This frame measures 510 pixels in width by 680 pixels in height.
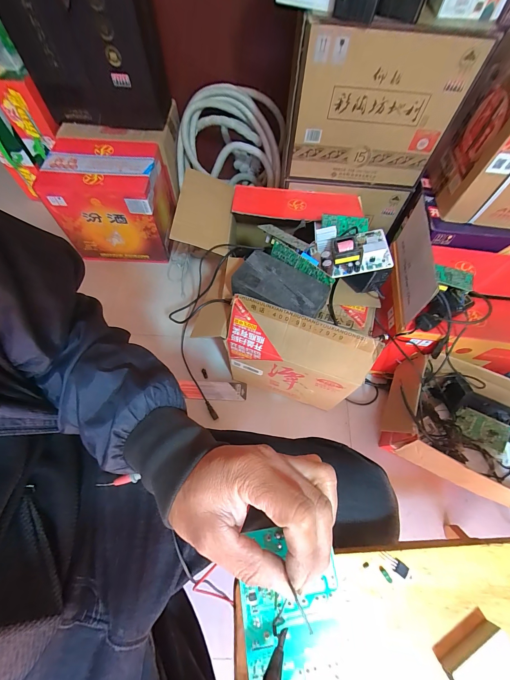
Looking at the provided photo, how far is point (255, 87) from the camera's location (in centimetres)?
94.8

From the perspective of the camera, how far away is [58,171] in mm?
862

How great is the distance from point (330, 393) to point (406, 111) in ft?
2.272

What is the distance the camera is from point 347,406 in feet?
2.758

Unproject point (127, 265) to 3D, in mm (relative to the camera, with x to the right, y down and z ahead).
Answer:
(-467, -268, 1049)

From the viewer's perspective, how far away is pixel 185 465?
0.663 feet

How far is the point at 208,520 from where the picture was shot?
175 mm

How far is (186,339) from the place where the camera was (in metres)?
0.933

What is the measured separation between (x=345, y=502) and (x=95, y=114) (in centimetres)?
122.2

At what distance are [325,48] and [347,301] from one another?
1.695ft

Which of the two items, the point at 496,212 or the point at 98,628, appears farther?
the point at 496,212

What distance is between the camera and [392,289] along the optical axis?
0.730 metres

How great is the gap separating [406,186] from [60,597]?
109.7cm

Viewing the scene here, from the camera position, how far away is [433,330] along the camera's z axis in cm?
66.6

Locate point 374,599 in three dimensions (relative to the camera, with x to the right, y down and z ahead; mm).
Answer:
(100, 217, 219)

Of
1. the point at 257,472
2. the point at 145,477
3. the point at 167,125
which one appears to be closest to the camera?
the point at 257,472

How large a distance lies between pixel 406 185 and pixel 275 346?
2.127 feet

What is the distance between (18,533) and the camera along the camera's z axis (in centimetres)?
25.7

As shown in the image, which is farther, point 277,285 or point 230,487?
point 277,285

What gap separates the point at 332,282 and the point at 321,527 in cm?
48.6

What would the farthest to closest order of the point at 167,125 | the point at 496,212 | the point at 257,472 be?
the point at 167,125 > the point at 496,212 > the point at 257,472

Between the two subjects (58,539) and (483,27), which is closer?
(58,539)

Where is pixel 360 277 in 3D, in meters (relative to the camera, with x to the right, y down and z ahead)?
(0.237, -0.136, 0.629)
